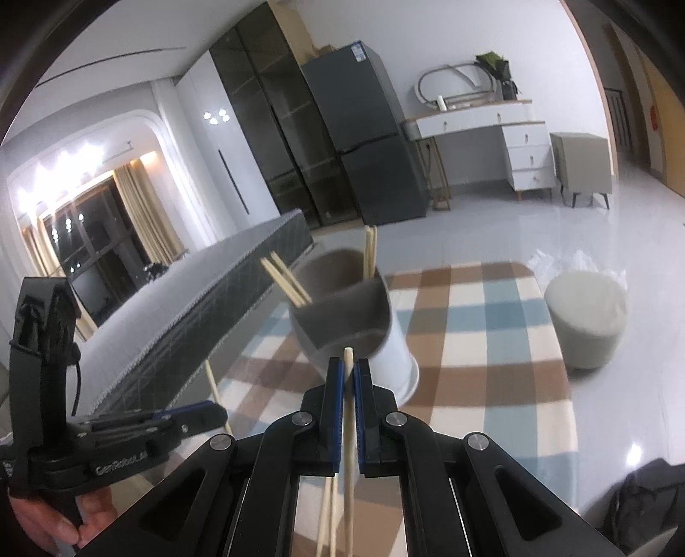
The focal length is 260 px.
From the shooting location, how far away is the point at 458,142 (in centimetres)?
178.5

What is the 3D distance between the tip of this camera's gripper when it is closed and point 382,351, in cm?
12.3

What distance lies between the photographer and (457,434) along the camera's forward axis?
24.2 centimetres

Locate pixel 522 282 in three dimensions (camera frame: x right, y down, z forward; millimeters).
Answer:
(303, -26, 390)

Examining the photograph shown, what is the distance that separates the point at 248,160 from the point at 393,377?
2.49 metres

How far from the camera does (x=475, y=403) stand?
0.864 ft

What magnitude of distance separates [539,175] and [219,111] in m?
2.76

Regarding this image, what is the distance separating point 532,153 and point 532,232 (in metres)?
0.65

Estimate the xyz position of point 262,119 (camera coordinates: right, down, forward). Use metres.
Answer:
(-0.739, -1.519, 1.797)

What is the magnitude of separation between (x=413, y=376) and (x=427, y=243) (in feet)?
4.25

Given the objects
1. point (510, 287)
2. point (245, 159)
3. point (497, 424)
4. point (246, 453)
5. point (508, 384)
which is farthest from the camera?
point (245, 159)

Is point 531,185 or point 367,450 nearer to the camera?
point 367,450

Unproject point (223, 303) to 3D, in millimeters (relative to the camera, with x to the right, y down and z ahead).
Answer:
(-429, 20, 835)

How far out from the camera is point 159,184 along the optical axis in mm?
3149

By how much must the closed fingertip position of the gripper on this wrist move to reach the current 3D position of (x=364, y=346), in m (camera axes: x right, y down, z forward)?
(0.015, 0.013, 0.137)

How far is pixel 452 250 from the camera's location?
1.31 metres

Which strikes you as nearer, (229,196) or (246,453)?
(246,453)

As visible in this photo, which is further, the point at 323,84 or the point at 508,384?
the point at 323,84

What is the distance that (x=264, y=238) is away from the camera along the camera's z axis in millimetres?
1032

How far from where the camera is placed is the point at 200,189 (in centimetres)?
229.3

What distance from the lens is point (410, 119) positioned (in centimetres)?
145.5

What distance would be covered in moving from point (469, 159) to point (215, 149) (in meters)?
2.42

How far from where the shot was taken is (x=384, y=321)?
289mm

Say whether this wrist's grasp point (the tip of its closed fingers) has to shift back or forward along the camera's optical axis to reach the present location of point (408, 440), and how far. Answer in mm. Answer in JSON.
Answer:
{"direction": "back", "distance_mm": 60}

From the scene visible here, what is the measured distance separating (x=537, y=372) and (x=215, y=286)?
0.88 meters

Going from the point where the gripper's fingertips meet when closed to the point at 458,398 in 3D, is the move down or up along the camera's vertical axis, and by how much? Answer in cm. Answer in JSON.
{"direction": "down", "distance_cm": 8.4}

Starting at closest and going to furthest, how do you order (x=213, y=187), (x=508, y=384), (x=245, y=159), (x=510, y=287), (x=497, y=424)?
1. (x=497, y=424)
2. (x=508, y=384)
3. (x=510, y=287)
4. (x=245, y=159)
5. (x=213, y=187)
